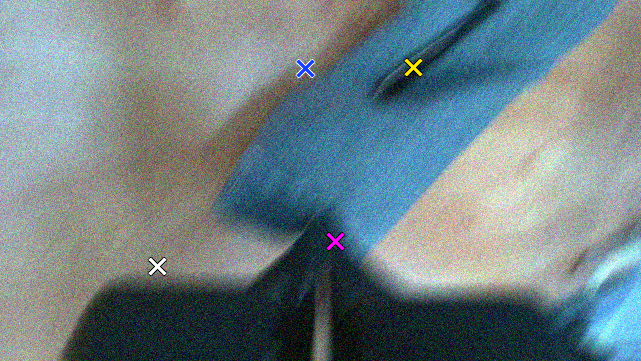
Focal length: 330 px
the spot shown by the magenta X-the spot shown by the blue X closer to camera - the spot shown by the magenta X
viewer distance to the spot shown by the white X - 0.14 metres
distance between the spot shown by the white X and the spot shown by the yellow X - 0.14 metres
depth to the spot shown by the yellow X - 0.14 metres
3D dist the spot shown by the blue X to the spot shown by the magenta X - 0.07 metres
